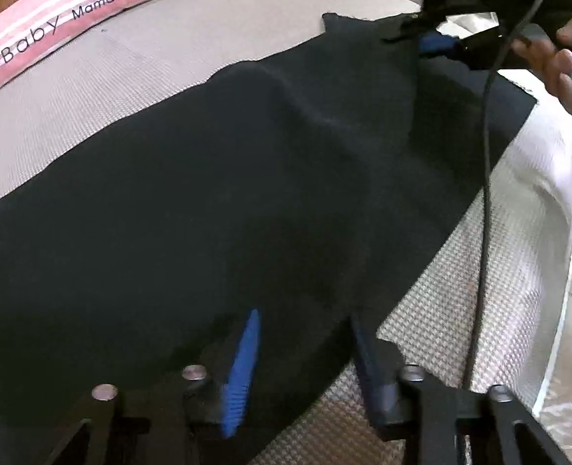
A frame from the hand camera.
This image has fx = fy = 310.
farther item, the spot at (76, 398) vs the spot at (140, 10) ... the spot at (140, 10)
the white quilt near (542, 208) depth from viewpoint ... 7 inches
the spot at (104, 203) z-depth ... 6 inches
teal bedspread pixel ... not in view
